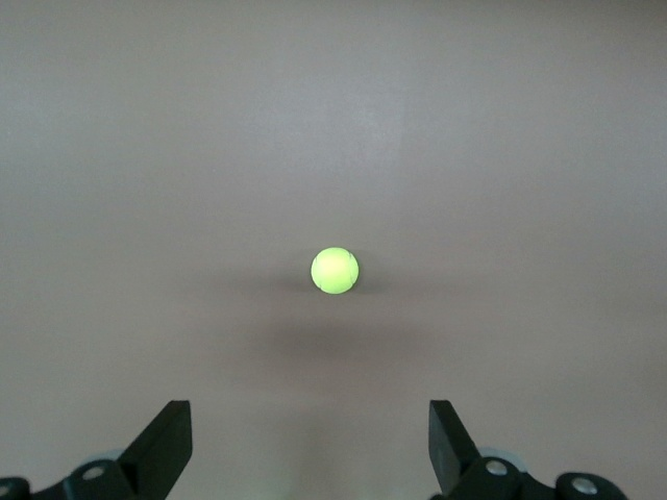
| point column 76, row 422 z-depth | 654 millimetres |
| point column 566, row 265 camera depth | 578 millimetres |
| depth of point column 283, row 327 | 612 millimetres |
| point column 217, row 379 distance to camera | 631 millimetres |
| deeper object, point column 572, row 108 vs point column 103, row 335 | point column 103, row 335 |
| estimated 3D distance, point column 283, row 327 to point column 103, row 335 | 284 millimetres |
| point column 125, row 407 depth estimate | 646 millimetres |
